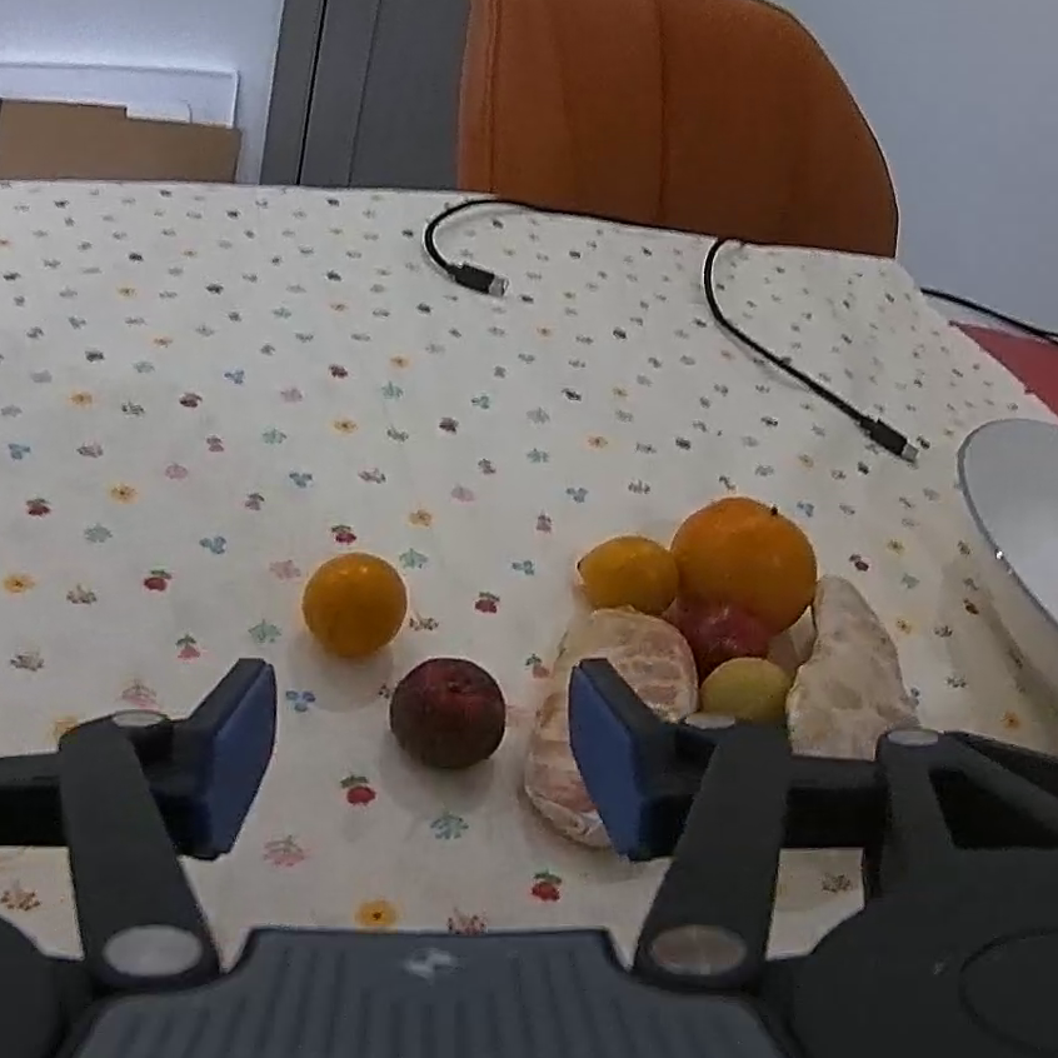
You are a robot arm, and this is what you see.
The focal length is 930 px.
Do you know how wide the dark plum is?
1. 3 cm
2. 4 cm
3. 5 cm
1

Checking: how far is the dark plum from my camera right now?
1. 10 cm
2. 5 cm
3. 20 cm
3

